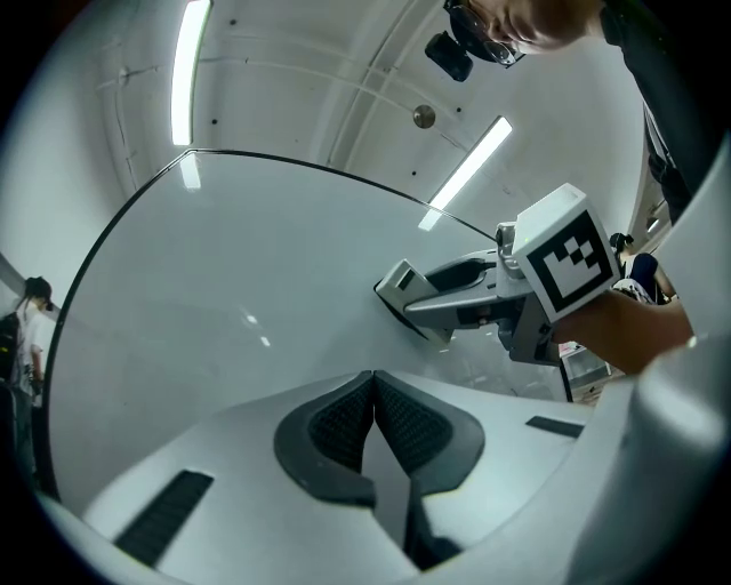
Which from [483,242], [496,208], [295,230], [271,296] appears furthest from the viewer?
[496,208]

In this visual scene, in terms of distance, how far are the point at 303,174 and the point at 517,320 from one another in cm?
45.2

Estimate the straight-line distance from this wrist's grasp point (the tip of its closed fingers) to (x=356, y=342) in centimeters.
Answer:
8.9

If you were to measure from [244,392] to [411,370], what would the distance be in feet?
0.616

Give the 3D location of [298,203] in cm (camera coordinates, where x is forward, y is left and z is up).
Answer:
(27.8, 12.3, 15.5)

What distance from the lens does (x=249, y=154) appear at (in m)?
0.303

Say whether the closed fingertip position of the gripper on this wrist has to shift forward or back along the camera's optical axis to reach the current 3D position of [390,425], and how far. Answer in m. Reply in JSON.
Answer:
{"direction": "back", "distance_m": 0.022}

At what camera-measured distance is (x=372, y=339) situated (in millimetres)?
206

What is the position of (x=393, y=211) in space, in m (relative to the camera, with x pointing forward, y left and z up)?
(0.390, -0.063, 0.188)

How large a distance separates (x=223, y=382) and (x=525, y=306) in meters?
0.269

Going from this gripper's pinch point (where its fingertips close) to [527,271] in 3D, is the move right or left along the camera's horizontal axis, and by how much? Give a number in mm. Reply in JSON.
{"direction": "right", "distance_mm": 99}

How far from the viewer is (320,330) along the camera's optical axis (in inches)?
7.34

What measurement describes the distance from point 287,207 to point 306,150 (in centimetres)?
203.5

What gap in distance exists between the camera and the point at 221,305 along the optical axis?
0.154 metres

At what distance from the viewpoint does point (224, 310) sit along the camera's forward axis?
0.504 ft

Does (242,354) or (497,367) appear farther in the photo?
(497,367)

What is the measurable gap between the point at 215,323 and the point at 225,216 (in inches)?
6.75

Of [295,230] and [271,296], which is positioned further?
[295,230]

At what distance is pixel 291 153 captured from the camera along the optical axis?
62.12 inches

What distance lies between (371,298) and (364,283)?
2.4cm

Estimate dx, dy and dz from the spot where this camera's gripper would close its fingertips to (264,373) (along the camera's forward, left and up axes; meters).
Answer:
(0.033, 0.108, -0.027)

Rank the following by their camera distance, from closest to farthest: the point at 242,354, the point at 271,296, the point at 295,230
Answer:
the point at 242,354, the point at 271,296, the point at 295,230

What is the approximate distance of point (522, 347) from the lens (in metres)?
0.133

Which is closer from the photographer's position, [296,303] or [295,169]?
[296,303]

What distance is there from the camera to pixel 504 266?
129mm

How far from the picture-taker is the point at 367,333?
208 mm

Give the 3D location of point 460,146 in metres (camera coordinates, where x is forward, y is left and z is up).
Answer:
(1.583, -1.138, 1.748)
